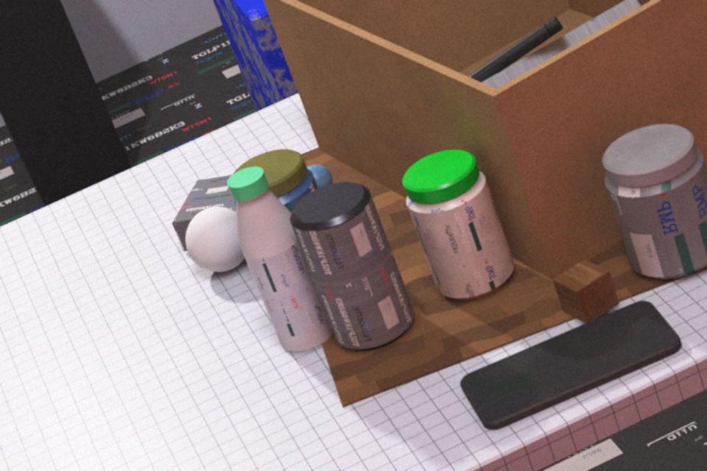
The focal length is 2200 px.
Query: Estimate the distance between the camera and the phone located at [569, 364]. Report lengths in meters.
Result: 1.62 m
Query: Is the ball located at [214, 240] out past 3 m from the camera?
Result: No
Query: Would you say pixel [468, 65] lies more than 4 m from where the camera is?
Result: No
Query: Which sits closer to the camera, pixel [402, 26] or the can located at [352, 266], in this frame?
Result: The can located at [352, 266]
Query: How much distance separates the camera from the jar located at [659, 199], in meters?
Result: 1.64 m
